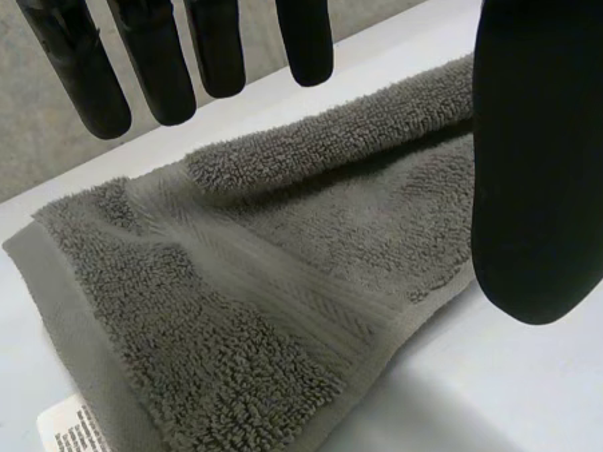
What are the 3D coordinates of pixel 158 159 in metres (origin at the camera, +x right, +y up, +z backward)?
(-0.155, 0.072, -0.566)

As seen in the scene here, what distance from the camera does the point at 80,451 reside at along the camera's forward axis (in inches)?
7.71

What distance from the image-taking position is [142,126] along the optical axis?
2.097 ft

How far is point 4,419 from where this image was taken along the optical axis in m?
0.228

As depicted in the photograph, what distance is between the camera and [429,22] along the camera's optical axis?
25.60 inches

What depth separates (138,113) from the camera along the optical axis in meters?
0.631

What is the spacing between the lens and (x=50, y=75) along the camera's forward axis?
0.582 meters

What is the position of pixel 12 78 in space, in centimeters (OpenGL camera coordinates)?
(-31.8, 16.3, -56.9)

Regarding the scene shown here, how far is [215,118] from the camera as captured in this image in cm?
60.8

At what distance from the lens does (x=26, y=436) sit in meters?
0.214

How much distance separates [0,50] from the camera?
556 millimetres
